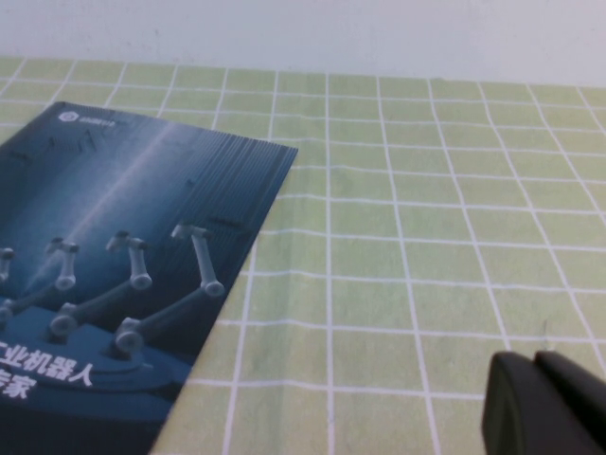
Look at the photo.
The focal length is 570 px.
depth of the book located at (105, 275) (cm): 33.4
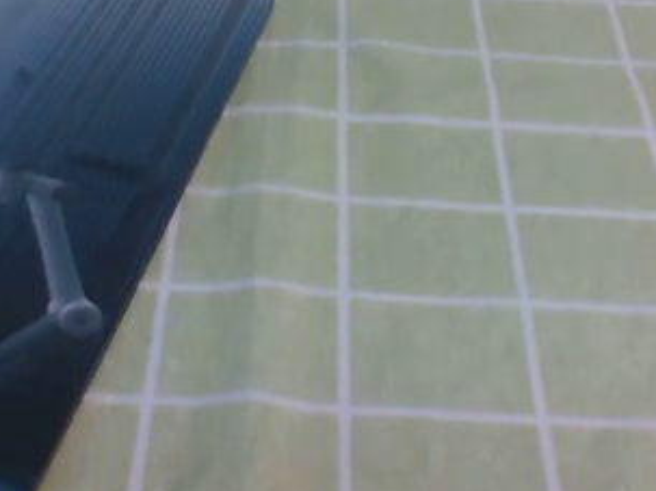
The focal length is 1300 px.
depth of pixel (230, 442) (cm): 30.3
